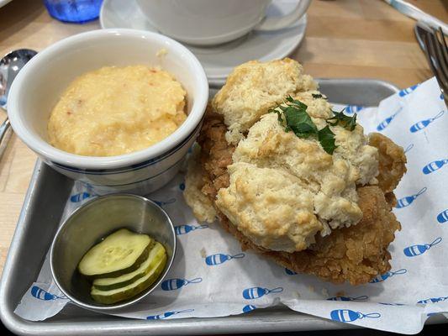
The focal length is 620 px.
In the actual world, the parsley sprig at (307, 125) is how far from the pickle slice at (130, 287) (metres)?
0.122
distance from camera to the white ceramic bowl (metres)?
0.371
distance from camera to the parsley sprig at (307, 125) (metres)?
0.314
